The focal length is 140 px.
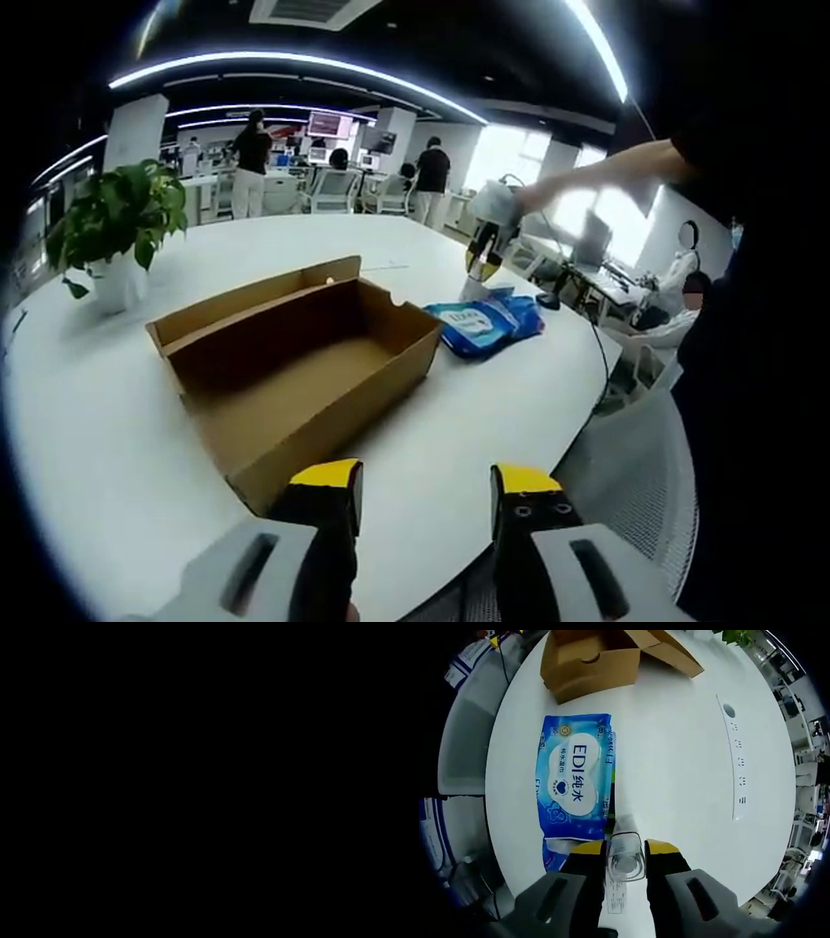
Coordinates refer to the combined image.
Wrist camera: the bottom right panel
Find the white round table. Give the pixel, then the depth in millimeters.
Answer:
(676, 752), 211 millimeters

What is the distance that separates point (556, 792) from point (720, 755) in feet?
0.958

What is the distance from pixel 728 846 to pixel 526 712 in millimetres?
526

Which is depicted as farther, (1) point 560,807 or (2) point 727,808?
(2) point 727,808

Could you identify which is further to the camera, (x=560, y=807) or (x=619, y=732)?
(x=619, y=732)

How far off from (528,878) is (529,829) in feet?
0.464

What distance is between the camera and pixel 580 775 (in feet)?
0.557

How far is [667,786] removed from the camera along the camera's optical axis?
0.208 meters

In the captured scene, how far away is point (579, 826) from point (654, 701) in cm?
24.4

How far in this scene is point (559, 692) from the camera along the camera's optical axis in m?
0.176

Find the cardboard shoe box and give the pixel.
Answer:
(595, 659)

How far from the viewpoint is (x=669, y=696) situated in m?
0.217

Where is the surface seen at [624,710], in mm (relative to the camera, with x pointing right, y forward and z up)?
(-1, 213, 125)

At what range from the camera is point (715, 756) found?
0.214m

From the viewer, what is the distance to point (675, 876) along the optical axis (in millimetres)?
55

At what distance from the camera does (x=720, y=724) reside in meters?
0.218

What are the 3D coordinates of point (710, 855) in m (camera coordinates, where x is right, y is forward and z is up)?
(0.174, 0.204, -0.149)

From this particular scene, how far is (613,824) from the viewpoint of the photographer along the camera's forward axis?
19.7cm
